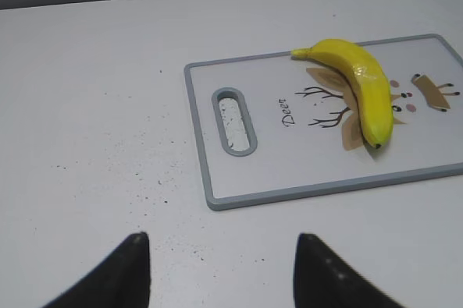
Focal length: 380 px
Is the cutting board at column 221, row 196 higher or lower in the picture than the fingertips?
Higher.
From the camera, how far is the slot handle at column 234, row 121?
43.5 centimeters.
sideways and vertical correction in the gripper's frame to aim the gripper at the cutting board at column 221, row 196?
Right: 0.2 centimeters; down: 9.1 centimeters.
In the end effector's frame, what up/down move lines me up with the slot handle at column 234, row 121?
Down: 3.9 centimeters.
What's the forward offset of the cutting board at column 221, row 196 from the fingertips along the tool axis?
23.6 centimeters.
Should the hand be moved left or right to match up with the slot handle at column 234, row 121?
Right.
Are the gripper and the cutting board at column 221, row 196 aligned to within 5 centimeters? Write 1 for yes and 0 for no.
0
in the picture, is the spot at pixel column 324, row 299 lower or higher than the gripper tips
Lower.
